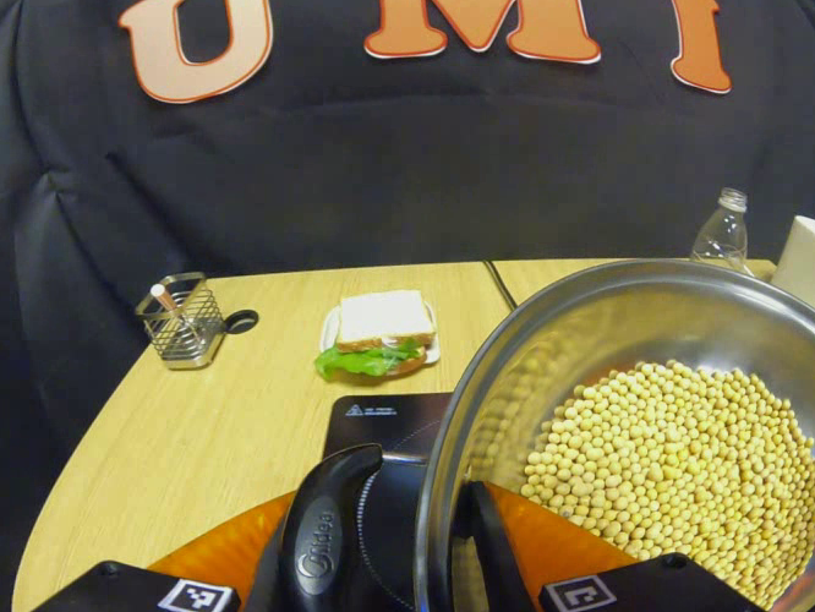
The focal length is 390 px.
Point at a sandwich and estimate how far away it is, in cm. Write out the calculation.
Pixel: (384, 339)
Endpoints: (336, 335), (434, 331)
Size in pixels = √((434 - 336)² + (335 - 331)²) = 98 px
Physical size ≈ 10.3 cm
Distance from the camera = focal length · physical size / size in pixels = 390 · 10.3 / 98 = 41.0 cm
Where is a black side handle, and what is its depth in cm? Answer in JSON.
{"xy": [318, 545], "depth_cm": 8.9}
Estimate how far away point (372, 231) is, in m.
0.62
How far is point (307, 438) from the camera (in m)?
0.33
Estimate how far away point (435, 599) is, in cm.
7.9
